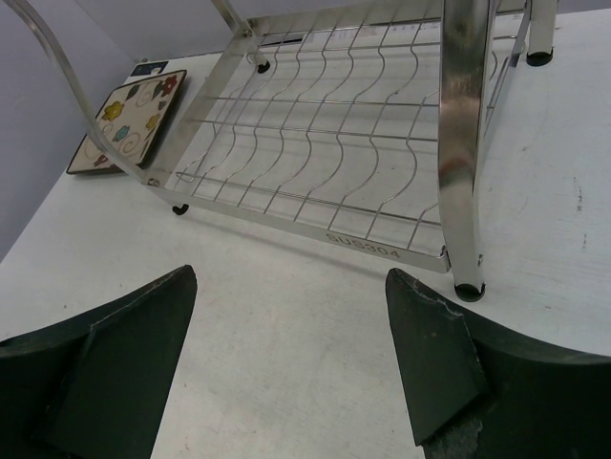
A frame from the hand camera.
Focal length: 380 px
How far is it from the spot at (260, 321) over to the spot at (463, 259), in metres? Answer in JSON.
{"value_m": 0.212}
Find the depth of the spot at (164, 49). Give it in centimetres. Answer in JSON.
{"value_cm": 75.9}
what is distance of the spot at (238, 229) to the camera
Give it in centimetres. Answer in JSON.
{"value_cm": 45.4}
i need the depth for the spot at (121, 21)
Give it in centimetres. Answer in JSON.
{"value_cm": 73.0}
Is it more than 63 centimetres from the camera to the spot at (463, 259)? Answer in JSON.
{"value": false}
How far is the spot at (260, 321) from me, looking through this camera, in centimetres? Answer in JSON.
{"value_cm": 38.1}
